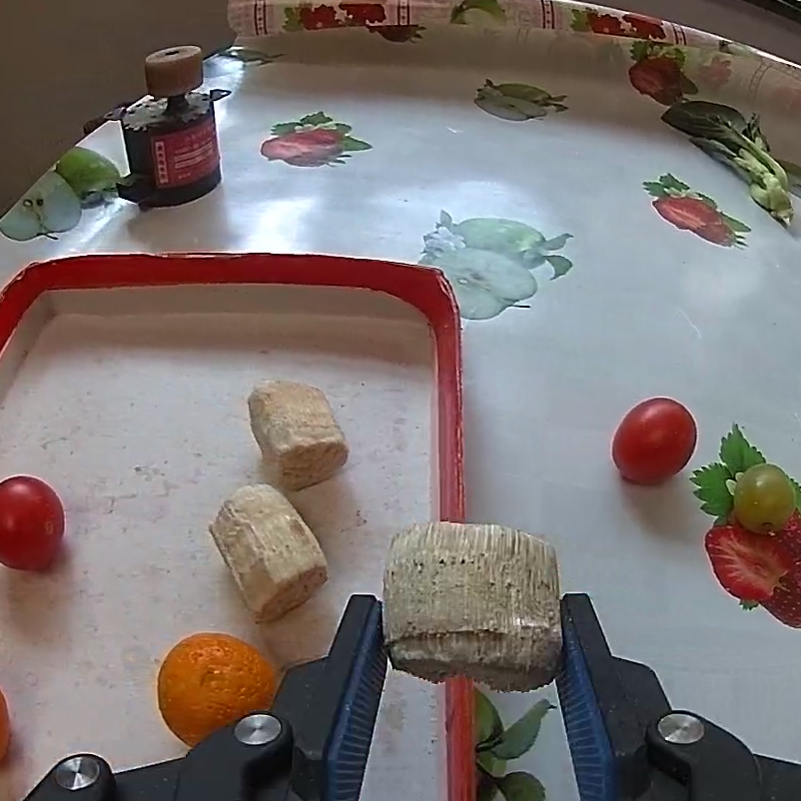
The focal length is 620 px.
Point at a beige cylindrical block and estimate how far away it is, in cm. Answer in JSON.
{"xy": [473, 603], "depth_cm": 10.6}
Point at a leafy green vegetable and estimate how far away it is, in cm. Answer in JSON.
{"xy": [743, 153], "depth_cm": 44.2}
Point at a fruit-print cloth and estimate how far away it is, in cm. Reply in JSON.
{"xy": [698, 318], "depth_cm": 30.8}
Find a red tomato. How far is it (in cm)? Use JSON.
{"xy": [21, 522], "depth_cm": 16.0}
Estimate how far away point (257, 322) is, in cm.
25.8
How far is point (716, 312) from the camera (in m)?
0.314
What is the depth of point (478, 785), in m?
0.162
